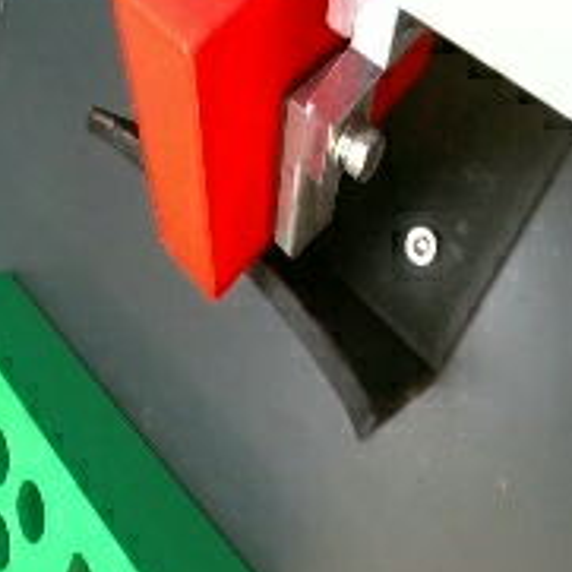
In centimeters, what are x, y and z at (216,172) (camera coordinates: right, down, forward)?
(-1.6, -2.0, 11.4)

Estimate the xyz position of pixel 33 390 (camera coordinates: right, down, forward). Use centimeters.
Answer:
(-12.5, 3.9, 23.2)

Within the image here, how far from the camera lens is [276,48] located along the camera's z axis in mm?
110

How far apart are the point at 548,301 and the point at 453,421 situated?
0.141 feet

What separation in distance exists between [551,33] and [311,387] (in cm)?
15.3

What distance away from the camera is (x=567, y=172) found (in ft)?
0.55

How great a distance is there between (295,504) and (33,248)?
200 mm

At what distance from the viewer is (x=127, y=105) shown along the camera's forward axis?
0.837ft

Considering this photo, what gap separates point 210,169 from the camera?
0.11 metres

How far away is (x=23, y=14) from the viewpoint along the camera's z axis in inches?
11.70

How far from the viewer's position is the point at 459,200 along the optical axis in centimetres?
17.4

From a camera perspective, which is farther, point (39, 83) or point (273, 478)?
point (39, 83)

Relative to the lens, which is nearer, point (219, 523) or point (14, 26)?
point (219, 523)

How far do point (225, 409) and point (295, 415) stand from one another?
35 mm

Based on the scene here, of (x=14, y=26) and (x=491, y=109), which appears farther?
(x=14, y=26)

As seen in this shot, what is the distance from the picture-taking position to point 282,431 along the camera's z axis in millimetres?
213

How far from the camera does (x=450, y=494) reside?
183 mm

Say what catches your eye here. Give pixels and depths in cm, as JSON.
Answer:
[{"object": "red block", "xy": [222, 118], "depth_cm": 10.6}, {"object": "dark fixture", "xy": [380, 323], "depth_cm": 18.0}]
